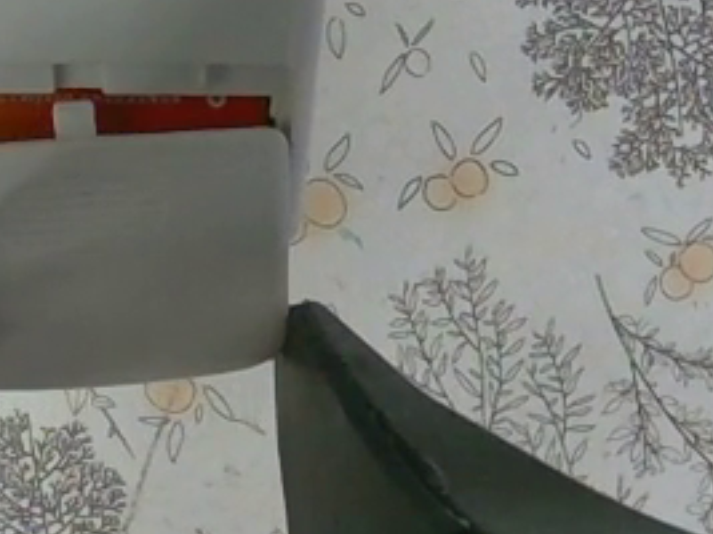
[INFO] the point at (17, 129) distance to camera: 126 mm
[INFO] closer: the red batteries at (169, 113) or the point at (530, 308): The red batteries at (169, 113)
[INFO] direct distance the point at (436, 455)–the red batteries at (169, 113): 53 mm
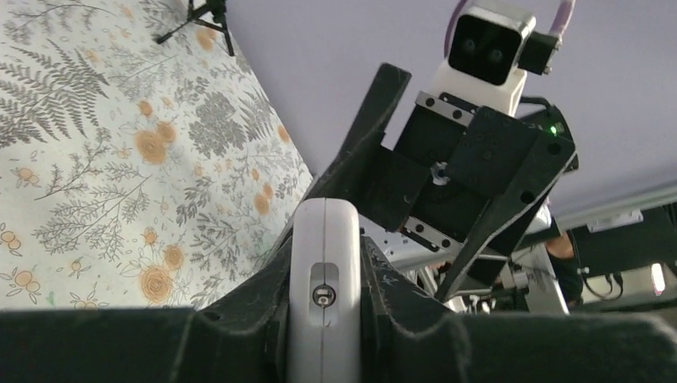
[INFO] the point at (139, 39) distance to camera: 529 mm
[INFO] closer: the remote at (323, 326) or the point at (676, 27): The remote at (323, 326)
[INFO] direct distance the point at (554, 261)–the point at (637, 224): 206 mm
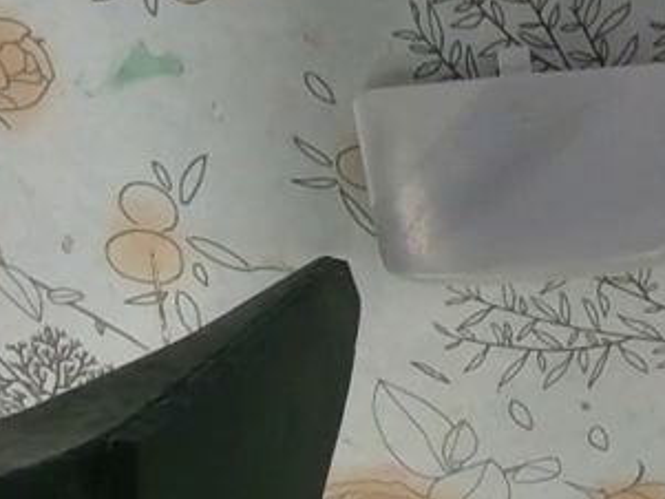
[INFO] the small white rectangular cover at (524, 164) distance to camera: 145 mm
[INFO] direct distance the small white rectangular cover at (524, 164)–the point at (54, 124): 73 mm
